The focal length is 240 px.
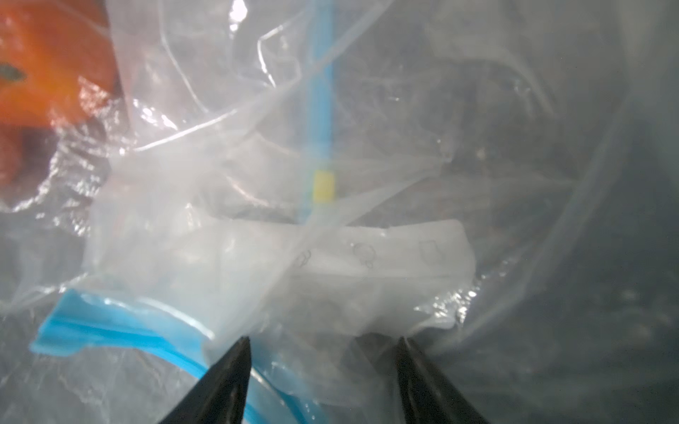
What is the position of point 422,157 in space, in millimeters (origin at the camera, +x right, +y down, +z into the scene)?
(40, -22, 102)

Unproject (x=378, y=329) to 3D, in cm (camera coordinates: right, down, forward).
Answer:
(2.1, 4.7, 10.2)

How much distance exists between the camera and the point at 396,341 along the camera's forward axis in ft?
0.327

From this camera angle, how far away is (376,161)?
0.105 meters

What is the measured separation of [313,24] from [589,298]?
154mm

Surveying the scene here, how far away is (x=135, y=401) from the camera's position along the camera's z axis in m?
0.114

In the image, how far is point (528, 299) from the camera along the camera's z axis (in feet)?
0.299

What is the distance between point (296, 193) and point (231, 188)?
0.097 ft

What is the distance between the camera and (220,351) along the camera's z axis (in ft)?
0.354

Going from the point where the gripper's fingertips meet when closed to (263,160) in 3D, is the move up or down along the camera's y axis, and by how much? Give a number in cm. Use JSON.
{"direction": "up", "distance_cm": 7.2}

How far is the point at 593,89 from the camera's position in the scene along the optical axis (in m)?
0.093

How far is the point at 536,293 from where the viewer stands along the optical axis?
91mm

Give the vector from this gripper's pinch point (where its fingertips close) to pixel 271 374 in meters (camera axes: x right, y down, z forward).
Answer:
(-0.026, 0.015, 0.008)

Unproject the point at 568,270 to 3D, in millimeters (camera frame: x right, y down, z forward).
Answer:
(90, 21, 89)

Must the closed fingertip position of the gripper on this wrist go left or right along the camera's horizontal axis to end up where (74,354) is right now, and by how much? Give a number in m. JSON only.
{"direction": "left", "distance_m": 0.132}

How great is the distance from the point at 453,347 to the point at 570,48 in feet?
0.401

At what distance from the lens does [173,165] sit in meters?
0.108

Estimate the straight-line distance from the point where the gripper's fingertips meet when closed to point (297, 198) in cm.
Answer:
6.0

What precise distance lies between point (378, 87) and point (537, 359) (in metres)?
0.119

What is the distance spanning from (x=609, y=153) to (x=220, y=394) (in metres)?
0.155

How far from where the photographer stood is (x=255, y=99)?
0.356 feet
